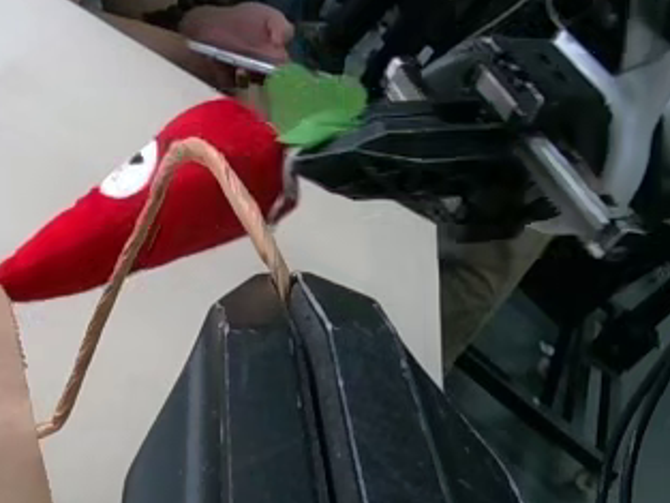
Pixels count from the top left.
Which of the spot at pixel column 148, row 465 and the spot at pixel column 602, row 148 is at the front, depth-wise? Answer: spot at pixel column 148, row 465
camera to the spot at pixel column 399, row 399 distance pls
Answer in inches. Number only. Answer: 2.8
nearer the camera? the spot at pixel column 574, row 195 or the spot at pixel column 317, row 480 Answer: spot at pixel column 317, row 480
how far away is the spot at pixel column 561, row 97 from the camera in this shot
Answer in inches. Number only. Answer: 10.7
